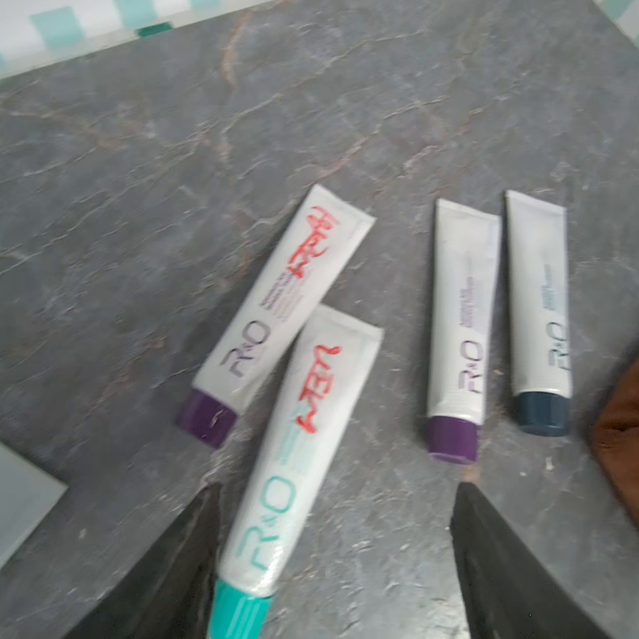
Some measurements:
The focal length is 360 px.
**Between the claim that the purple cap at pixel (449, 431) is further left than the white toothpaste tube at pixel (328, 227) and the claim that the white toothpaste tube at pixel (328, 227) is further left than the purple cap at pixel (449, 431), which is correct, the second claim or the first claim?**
The second claim.

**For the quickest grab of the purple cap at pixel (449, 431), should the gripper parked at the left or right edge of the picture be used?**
Right.

